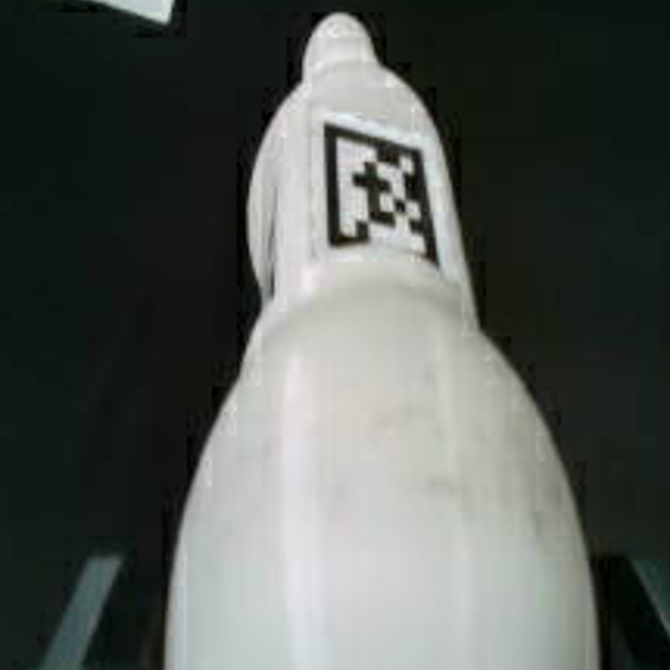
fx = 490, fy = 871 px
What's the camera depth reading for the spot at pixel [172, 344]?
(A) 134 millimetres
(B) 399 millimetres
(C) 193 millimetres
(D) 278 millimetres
A
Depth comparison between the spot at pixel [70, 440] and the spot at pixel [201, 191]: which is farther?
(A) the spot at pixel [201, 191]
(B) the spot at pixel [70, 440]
A
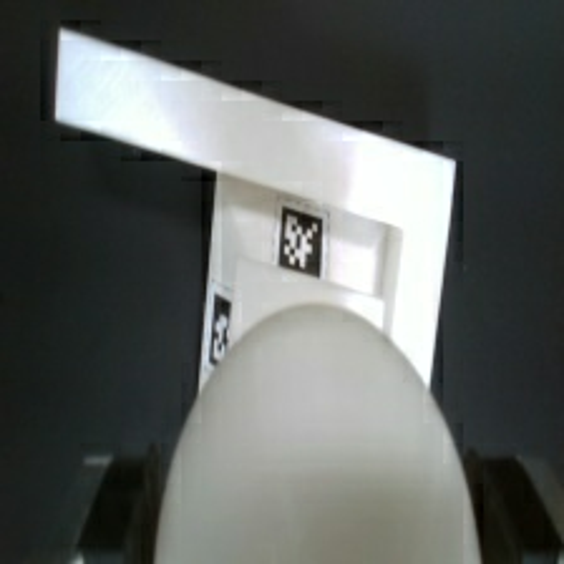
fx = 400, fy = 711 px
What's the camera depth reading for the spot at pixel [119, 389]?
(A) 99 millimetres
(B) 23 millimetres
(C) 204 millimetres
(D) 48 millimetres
C
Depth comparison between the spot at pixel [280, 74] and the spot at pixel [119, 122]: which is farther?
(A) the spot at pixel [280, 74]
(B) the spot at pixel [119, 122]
A
